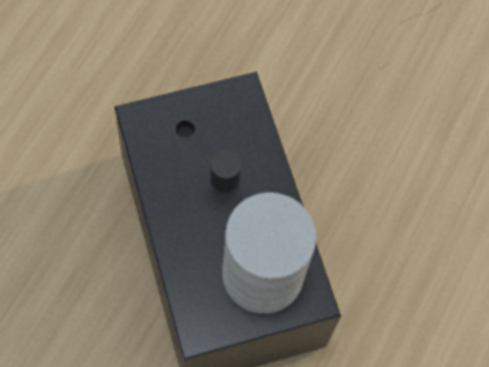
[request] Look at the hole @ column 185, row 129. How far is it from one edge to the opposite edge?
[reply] 0.005 m.
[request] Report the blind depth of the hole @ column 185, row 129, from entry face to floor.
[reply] 0.004 m.
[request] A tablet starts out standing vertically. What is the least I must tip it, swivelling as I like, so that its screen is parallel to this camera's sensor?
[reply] 68°.
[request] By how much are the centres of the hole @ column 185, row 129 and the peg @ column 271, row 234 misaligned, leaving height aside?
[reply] 0.043 m.
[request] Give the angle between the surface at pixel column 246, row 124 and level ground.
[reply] 0°.
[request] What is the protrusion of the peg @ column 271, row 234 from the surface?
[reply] 0.029 m.
